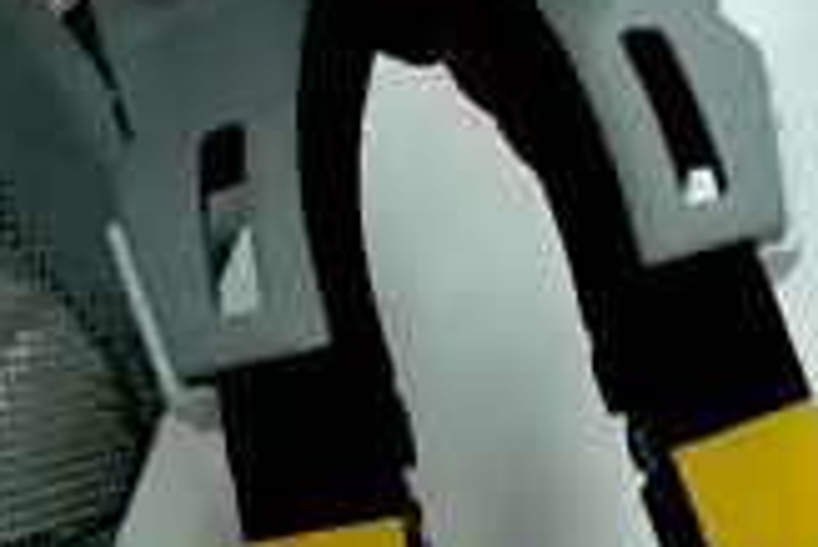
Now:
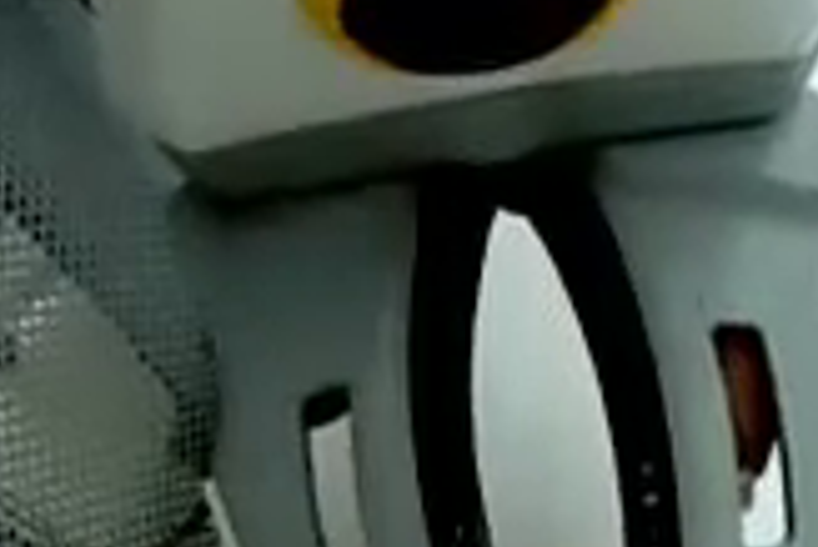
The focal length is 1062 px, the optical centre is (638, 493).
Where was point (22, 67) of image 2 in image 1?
out of view
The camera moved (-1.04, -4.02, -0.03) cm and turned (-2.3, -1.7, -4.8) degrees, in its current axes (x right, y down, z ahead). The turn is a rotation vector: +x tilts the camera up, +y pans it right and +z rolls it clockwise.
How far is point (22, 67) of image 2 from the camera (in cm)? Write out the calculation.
In image 1: out of view, so can't triangulate
Estimated depth: about 20.2 cm
